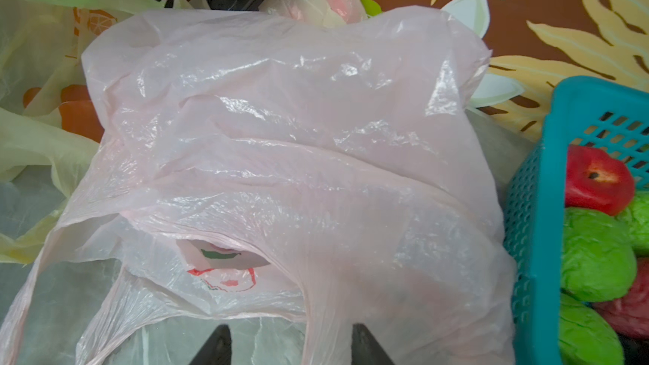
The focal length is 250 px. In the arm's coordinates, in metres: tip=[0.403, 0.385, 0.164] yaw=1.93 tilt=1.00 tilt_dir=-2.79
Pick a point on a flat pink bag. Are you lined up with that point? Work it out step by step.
Flat pink bag: pixel (281, 126)
Going straight down, the gripper lands at: (288, 348)
Error right in the image ≈ -0.005 m
Error up in the image ≈ 0.111 m
Image right, in the arm's axes = (cos(yaw), sin(yaw)) = (cos(1.93), sin(1.93)) = (-0.352, 0.936)
Image up, in the arm's axes = (-sin(yaw), cos(yaw)) = (-0.936, -0.352)
Move = error right * image right + error up * image up = -0.005 * (-0.352, 0.936) + 0.111 * (-0.936, -0.352) = (-0.102, -0.044) m
Target = tip + move = (0.403, 0.385) + (-0.102, -0.044) = (0.301, 0.341) m
Length of the move = sqrt((-0.102)^2 + (-0.044)^2) = 0.111 m
Lined up (within 0.02 m)? 0.111 >= 0.02, so no
